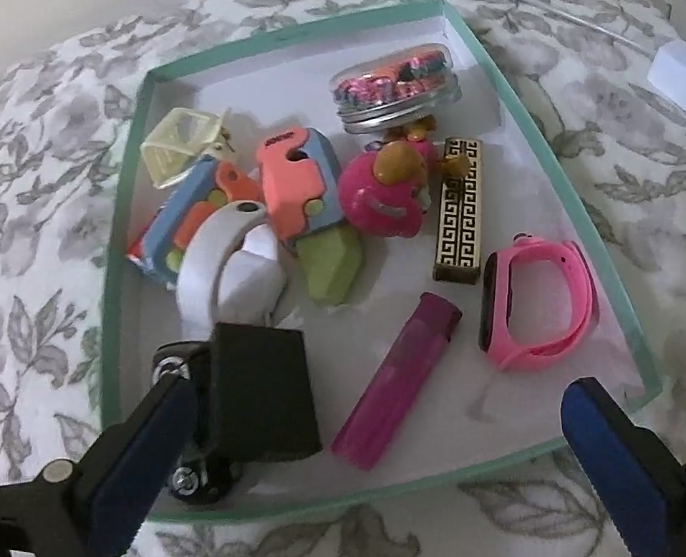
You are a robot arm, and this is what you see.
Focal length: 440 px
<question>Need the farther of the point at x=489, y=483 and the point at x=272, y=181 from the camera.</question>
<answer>The point at x=272, y=181.</answer>
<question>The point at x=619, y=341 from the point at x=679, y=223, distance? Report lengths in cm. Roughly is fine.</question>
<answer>10 centimeters.</answer>
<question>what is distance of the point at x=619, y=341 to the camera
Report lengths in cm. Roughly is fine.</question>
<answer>16 centimeters.</answer>
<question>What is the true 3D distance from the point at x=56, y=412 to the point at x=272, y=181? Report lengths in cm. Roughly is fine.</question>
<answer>18 centimeters.</answer>
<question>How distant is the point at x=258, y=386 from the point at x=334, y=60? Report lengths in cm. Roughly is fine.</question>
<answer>24 centimeters.</answer>
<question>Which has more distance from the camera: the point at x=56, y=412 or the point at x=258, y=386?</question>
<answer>The point at x=56, y=412.</answer>
